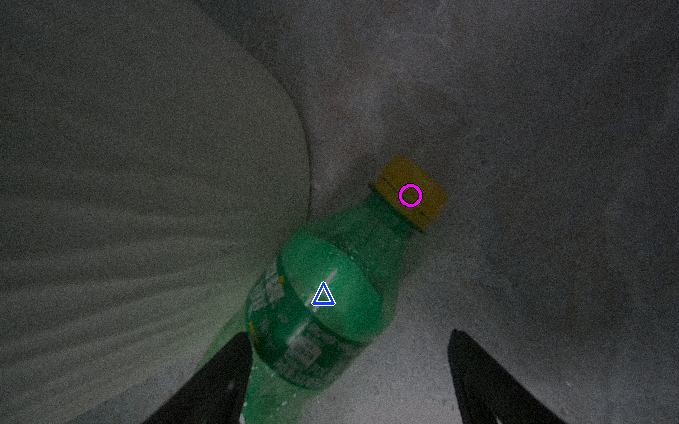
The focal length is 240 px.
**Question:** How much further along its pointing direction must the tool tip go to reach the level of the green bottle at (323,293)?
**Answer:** ~0.7 centimetres

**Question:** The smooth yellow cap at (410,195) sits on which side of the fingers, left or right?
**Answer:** right

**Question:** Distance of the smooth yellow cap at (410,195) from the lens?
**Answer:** ~9.5 centimetres

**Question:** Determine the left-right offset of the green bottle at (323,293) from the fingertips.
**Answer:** left by 0.9 centimetres

